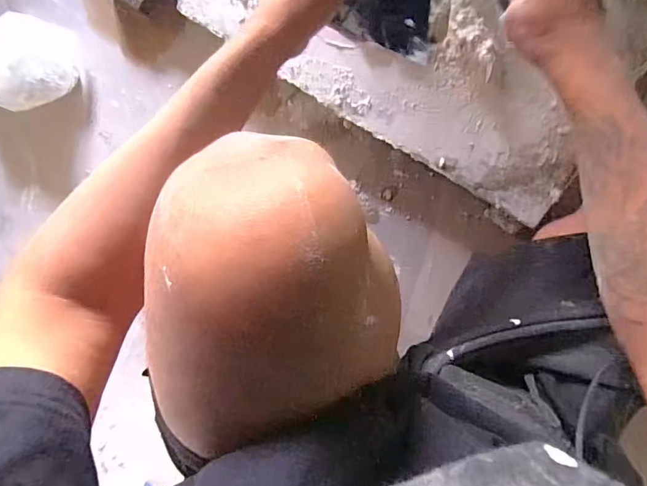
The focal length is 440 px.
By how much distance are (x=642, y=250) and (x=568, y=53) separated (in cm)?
15.5

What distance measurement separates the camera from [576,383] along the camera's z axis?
43.3cm

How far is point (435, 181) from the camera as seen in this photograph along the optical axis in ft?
1.95

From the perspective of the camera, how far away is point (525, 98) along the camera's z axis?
1.703 ft

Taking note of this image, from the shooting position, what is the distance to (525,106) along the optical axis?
52.3 cm

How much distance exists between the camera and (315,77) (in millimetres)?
518

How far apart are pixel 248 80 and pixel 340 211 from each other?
0.563 feet

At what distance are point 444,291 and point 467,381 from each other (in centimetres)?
25.3

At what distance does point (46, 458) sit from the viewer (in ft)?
0.68

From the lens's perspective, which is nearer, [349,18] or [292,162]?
[292,162]

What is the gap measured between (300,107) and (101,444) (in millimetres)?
557

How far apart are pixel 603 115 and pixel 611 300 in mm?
136

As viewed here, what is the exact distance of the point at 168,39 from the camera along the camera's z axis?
0.53 m

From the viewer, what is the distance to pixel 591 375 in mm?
422

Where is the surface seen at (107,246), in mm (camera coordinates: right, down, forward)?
(-135, 1, 280)

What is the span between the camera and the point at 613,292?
1.051 feet

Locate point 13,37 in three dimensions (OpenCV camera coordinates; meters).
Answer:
(-0.369, -0.245, 0.513)

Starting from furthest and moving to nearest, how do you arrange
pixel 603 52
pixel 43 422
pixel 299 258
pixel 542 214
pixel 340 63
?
pixel 542 214 → pixel 340 63 → pixel 603 52 → pixel 43 422 → pixel 299 258

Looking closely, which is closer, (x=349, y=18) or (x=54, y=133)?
(x=349, y=18)

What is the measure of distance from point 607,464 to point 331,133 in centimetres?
45.3

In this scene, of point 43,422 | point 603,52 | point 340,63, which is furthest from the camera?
point 340,63

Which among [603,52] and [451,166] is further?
[451,166]

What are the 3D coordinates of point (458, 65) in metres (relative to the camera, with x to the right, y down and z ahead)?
(0.161, -0.213, 0.513)
